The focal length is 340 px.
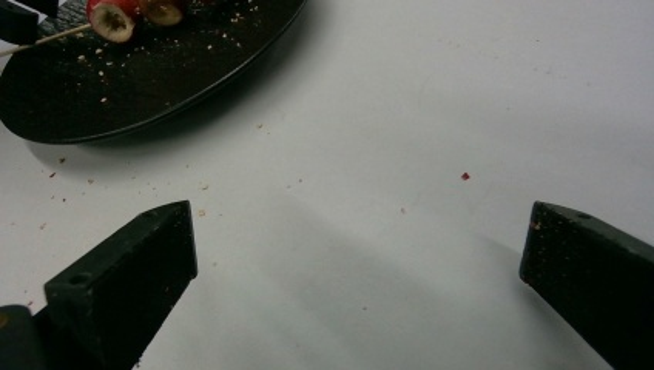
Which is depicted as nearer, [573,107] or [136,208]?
[573,107]

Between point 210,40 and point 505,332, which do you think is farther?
point 210,40

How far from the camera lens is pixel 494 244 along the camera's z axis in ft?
0.353

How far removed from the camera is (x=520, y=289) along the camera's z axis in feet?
0.325

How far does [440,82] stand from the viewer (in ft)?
0.495

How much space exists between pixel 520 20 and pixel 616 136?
75 millimetres

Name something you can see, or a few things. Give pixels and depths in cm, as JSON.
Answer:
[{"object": "plate", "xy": [155, 85], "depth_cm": 18.5}]

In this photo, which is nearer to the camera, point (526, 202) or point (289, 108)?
point (526, 202)

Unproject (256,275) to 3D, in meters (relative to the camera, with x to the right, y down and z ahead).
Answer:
(-0.025, 0.033, 0.122)

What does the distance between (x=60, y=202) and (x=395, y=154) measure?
6.55 inches

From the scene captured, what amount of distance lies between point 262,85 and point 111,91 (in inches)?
3.57

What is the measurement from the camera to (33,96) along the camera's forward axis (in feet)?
0.643

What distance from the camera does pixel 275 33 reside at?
0.162 metres

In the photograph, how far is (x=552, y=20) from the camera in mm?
155

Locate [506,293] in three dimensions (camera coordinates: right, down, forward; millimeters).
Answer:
(54, 33, 99)

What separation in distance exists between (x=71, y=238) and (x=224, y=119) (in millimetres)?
89

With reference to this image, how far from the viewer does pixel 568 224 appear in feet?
0.229

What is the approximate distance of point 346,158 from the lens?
0.461 ft
